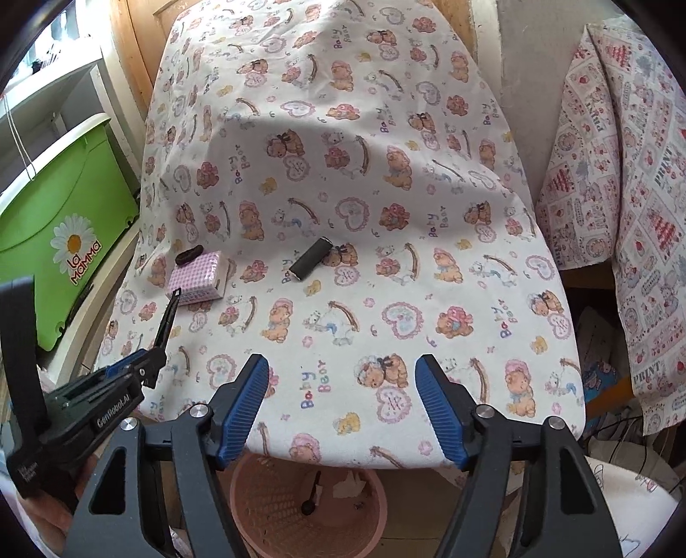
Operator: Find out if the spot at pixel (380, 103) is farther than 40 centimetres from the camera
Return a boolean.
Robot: False
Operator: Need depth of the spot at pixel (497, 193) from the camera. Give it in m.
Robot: 0.250 metres
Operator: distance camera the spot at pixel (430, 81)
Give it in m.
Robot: 0.239 metres
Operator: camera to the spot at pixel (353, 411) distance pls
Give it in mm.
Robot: 175 millimetres
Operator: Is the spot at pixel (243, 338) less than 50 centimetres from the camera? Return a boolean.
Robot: True
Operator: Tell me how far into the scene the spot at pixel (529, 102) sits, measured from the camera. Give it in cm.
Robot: 25.1 centimetres
